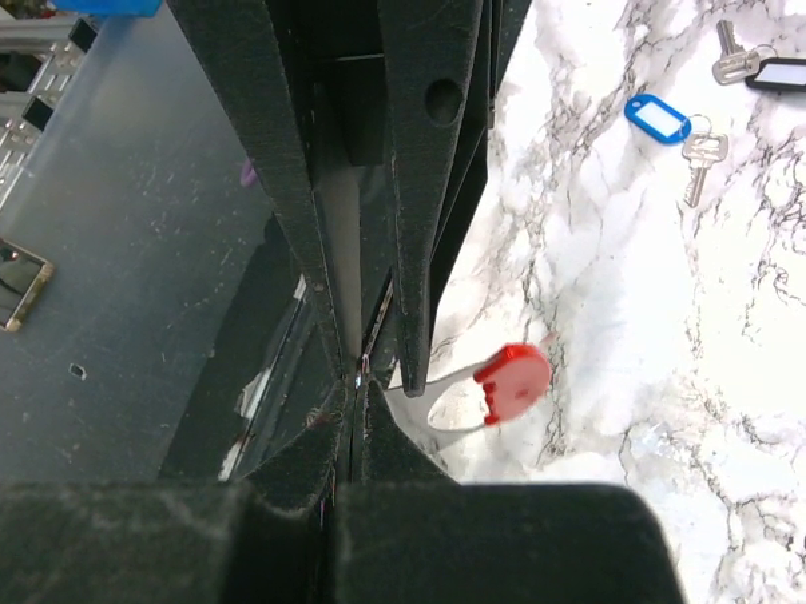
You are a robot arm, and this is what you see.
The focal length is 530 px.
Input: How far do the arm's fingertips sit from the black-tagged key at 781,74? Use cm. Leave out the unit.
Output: 35.0
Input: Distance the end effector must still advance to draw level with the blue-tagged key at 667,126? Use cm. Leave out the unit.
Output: 23.6
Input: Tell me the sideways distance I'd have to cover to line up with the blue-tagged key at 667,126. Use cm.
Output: right: 19.5
